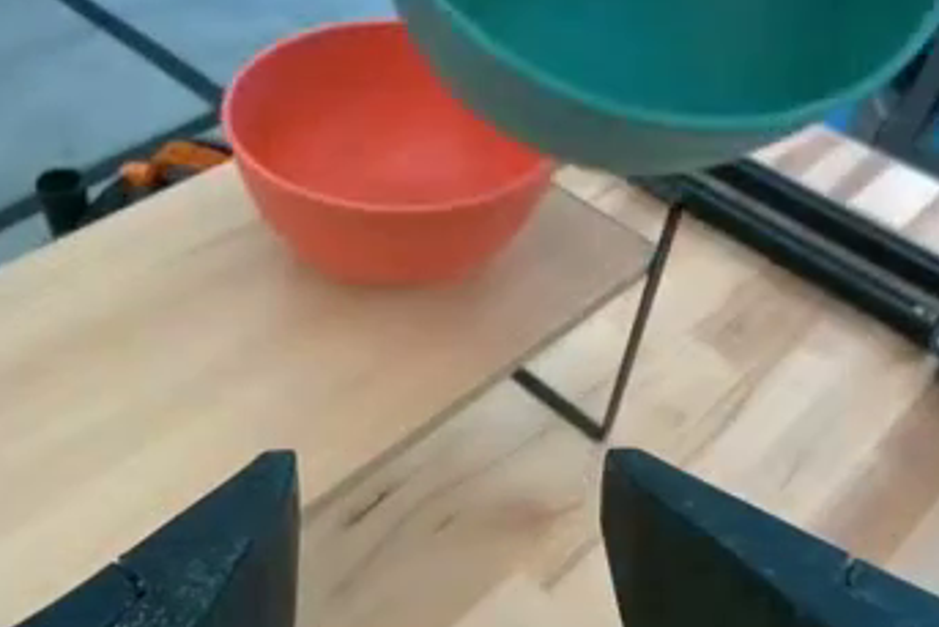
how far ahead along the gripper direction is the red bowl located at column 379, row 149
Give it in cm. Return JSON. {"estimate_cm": 35.0}
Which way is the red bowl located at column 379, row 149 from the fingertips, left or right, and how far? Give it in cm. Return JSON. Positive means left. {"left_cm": 0.8}
